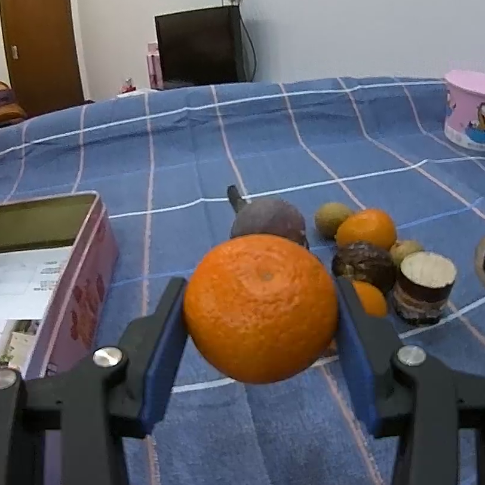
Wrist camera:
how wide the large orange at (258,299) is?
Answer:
43 mm.
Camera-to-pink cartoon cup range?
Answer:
376 mm.
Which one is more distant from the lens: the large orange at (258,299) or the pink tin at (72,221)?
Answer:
The pink tin.
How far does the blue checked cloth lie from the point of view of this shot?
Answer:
117 mm.
